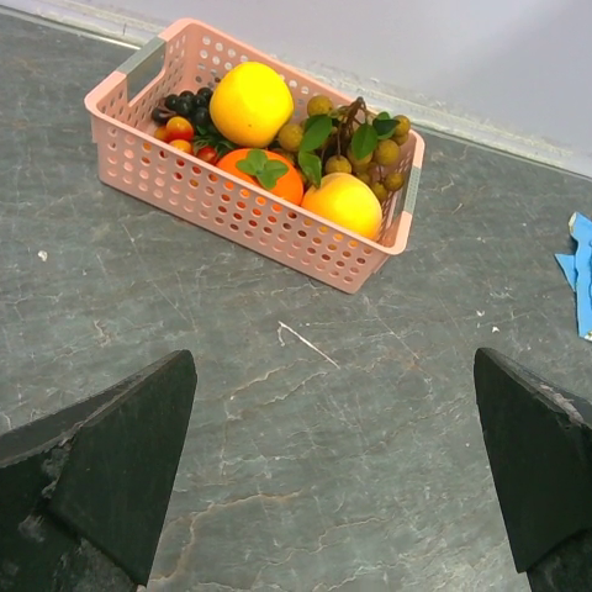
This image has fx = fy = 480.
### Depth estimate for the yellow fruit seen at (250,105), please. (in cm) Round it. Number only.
46

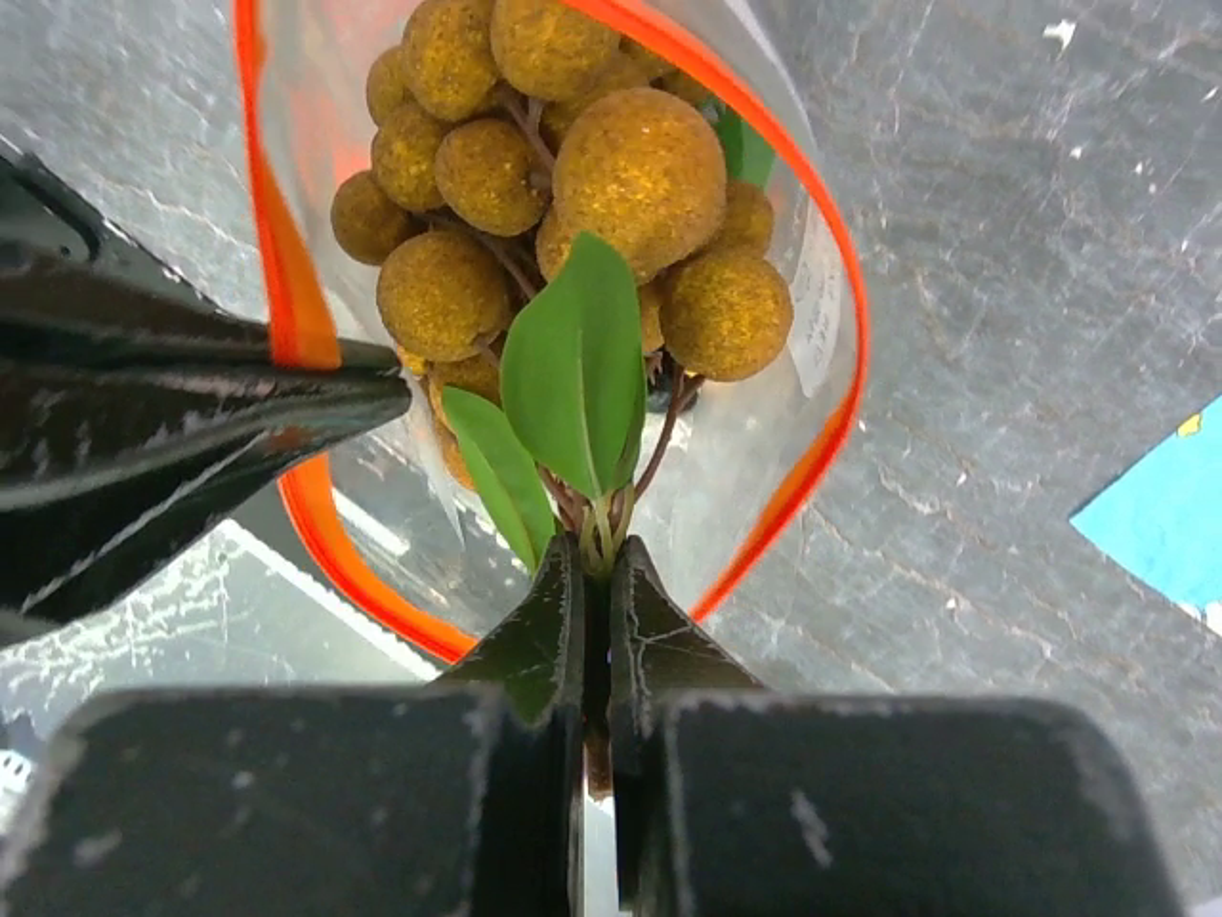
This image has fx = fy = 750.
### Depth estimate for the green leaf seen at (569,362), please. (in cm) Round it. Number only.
12

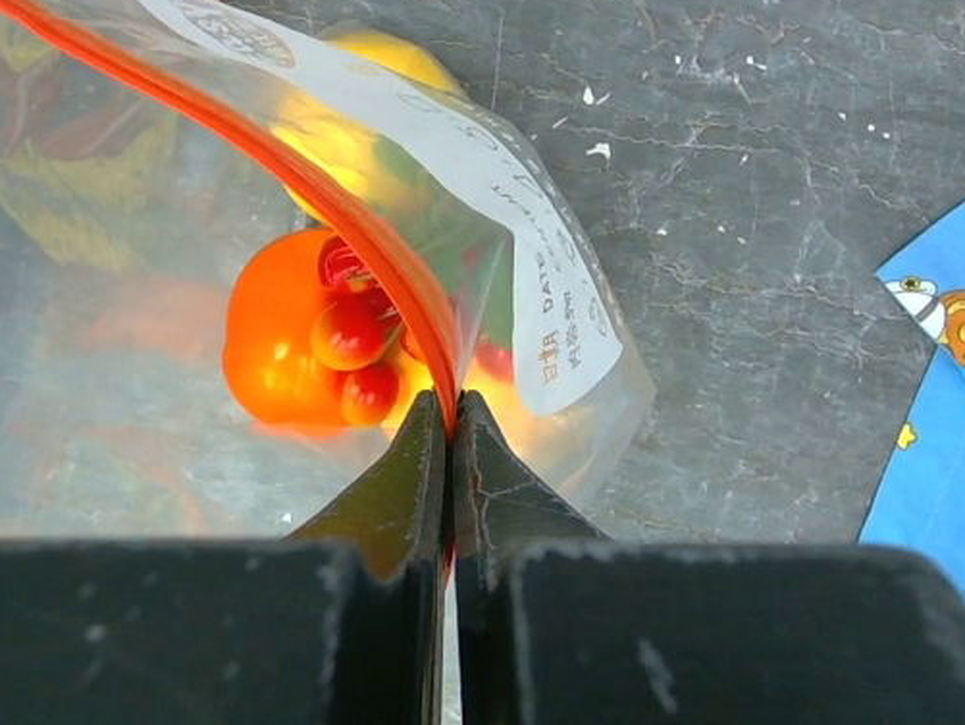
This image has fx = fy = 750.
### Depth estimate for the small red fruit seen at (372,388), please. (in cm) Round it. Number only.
26

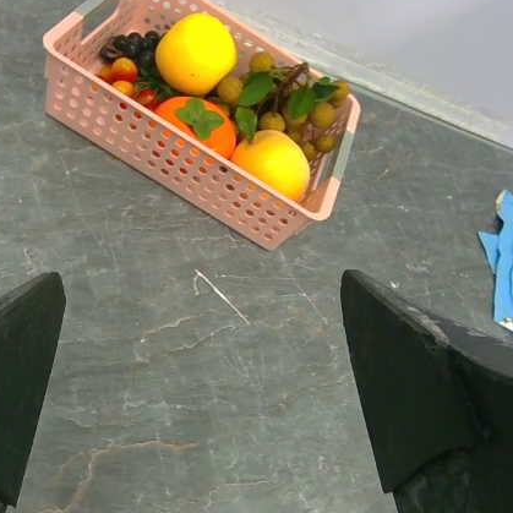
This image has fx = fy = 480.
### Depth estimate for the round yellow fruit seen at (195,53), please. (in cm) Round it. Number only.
47

